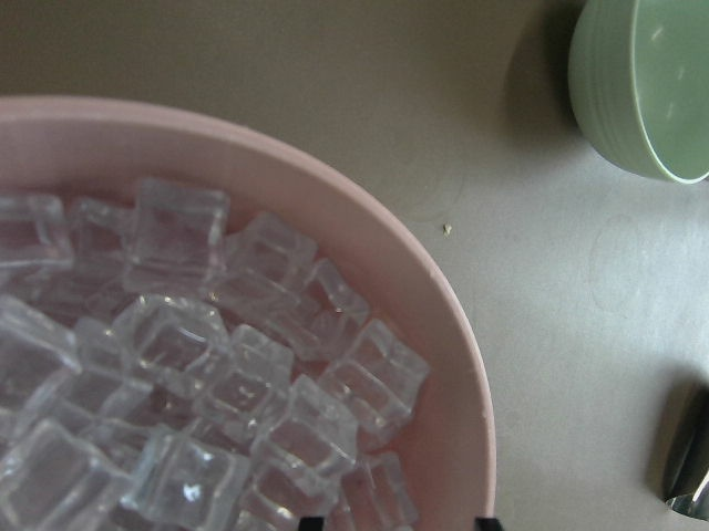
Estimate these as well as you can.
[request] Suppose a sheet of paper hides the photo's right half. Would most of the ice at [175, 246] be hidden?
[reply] No
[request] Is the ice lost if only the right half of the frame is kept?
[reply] Yes
